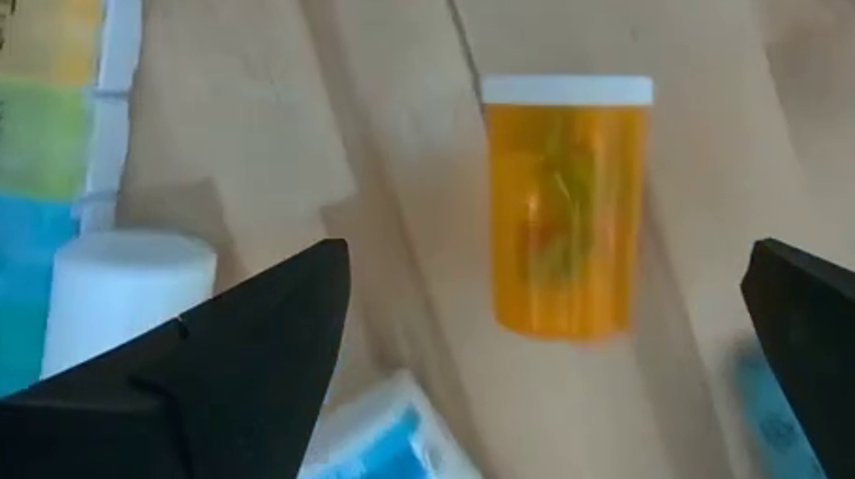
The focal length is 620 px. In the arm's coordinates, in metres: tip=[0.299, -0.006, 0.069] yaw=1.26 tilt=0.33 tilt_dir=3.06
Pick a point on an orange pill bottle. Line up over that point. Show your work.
Orange pill bottle: pixel (564, 205)
Going straight down, the gripper lands at: (563, 234)
Offset right in the image ≈ 0.000 m
Offset up in the image ≈ 0.007 m
Image right, in the arm's axes = (cos(yaw), sin(yaw)) = (cos(1.26), sin(1.26)) = (0.306, 0.952)
Image up, in the arm's axes = (-sin(yaw), cos(yaw)) = (-0.952, 0.306)
Move = offset right × image right + offset up × image up = 0.000 × (0.306, 0.952) + 0.007 × (-0.952, 0.306) = (-0.007, 0.002) m
Target = tip + move = (0.299, -0.006) + (-0.007, 0.002) = (0.292, -0.004) m
Distance to move = √((-0.007)² + 0.002²) = 0.007 m
Lined up already (within 0.02 m)? 0.007 < 0.02, so yes
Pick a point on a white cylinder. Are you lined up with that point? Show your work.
White cylinder: pixel (121, 293)
Going straight down, the gripper lands at: (563, 234)
Offset right in the image ≈ -0.123 m
Offset up in the image ≈ -0.019 m
Image right, in the arm's axes = (cos(yaw), sin(yaw)) = (cos(1.26), sin(1.26)) = (0.306, 0.952)
Image up, in the arm's axes = (-sin(yaw), cos(yaw)) = (-0.952, 0.306)
Move = offset right × image right + offset up × image up = -0.123 × (0.306, 0.952) + (-0.019) × (-0.952, 0.306) = (-0.020, -0.123) m
Target = tip + move = (0.299, -0.006) + (-0.020, -0.123) = (0.279, -0.129) m
Distance to move = √((-0.020)² + (-0.123)²) = 0.125 m
Lined up (within 0.02 m)? 0.125 ≥ 0.02, so no
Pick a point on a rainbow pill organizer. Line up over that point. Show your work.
Rainbow pill organizer: pixel (12, 59)
Going straight down, the gripper lands at: (563, 234)
Offset right in the image ≈ -0.159 m
Offset up in the image ≈ 0.049 m
Image right, in the arm's axes = (cos(yaw), sin(yaw)) = (cos(1.26), sin(1.26)) = (0.306, 0.952)
Image up, in the arm's axes = (-sin(yaw), cos(yaw)) = (-0.952, 0.306)
Move = offset right × image right + offset up × image up = -0.159 × (0.306, 0.952) + 0.049 × (-0.952, 0.306) = (-0.095, -0.136) m
Target = tip + move = (0.299, -0.006) + (-0.095, -0.136) = (0.204, -0.142) m
Distance to move = √((-0.095)² + (-0.136)²) = 0.166 m
Lined up already (within 0.02 m)? 0.166 ≥ 0.02, so no
